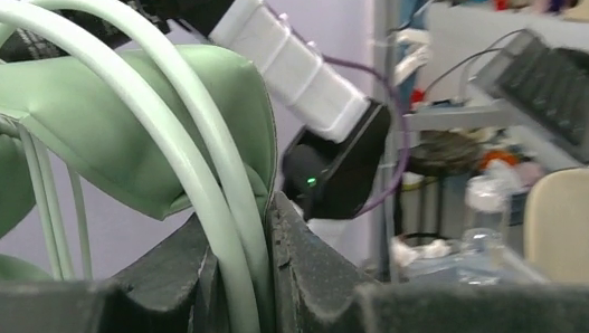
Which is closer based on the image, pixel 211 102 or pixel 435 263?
pixel 211 102

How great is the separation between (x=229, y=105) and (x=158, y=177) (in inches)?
0.99

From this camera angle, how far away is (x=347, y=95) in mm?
480

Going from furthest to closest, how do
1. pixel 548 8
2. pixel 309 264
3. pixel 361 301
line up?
pixel 548 8 → pixel 309 264 → pixel 361 301

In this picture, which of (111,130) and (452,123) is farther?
(452,123)

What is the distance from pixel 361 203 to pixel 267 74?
0.575ft

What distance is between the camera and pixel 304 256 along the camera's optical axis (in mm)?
96

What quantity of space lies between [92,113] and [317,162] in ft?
1.314

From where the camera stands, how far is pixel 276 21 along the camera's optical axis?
1.367ft

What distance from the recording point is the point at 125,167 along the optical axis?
113 mm

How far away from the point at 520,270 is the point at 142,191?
37.11 inches

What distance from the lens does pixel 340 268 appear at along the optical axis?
0.091m

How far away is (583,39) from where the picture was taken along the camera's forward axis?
2414mm

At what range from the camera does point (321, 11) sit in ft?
2.417

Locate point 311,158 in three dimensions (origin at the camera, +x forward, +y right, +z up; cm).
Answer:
(51.2, 1.7, 0.9)

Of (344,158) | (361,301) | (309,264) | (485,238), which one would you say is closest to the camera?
(361,301)

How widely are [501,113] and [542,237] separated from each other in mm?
615

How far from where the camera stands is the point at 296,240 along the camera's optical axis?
4.12 inches

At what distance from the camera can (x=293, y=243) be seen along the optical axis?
0.340 ft

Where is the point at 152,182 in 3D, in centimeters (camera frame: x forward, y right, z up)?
(11.7, -3.5, -0.4)

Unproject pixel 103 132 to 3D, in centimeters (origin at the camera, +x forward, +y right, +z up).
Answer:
(10.9, -4.5, 0.8)

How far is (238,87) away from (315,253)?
48mm

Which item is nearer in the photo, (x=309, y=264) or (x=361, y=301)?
(x=361, y=301)
